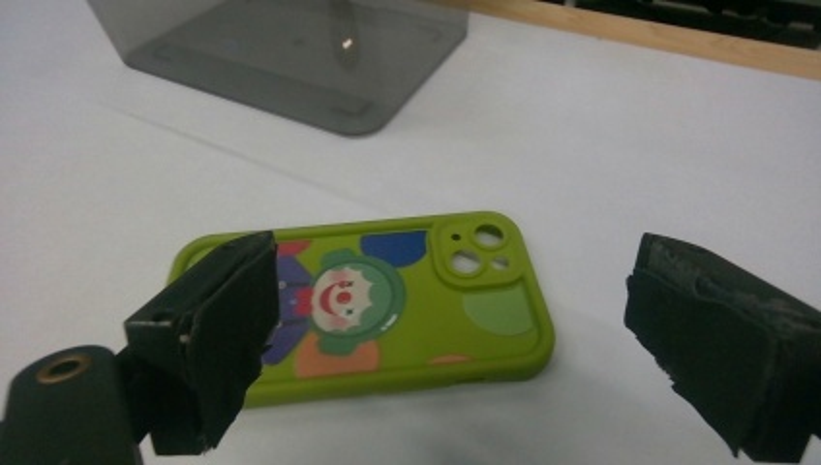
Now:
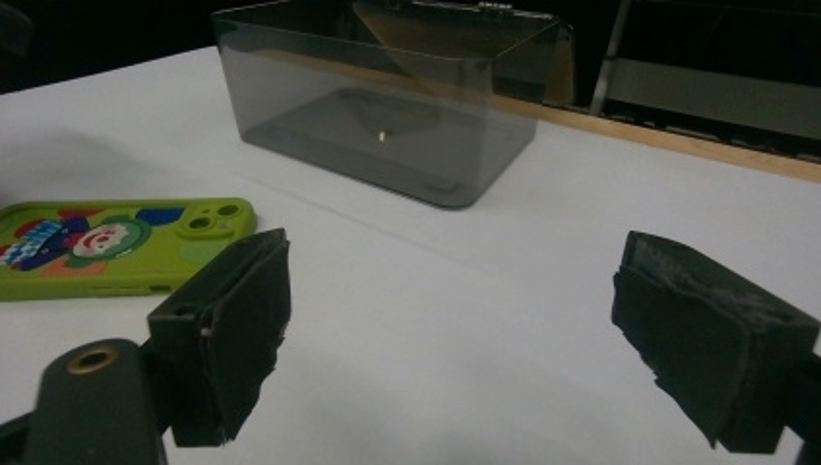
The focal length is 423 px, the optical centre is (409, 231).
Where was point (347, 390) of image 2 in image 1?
hidden
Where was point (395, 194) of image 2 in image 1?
[298, 123]
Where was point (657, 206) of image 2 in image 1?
[593, 115]
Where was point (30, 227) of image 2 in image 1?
out of view
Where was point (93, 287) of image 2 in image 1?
out of view
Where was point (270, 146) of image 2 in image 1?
[156, 71]
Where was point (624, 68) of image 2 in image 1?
out of view
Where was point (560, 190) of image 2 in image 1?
[487, 103]
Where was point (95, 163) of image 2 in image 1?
out of view
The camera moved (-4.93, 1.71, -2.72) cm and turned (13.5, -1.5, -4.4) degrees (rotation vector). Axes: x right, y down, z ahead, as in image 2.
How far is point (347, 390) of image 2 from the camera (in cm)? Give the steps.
In image 1: hidden, so can't triangulate
Estimated depth ≈ 17.7 cm
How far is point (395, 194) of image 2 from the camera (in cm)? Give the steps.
In image 1: (298, 123)
Lens distortion: small
Without the rotation = (298, 123) rotated by (-13.5, 1.5, 4.4) degrees = (318, 218)
Parallax in x = 318 - 395 = -77 px
Pixels from centre = 318 - 409 = -91 px
Depth = (focal length × move right - pixels from centre × move ahead) / parallax = (423 × (-4.93) - (-91) × (-2.72)) / (-77) = (-2085.39 - 247.52) / (-77) = -2332.91 / (-77) = 30.3 cm
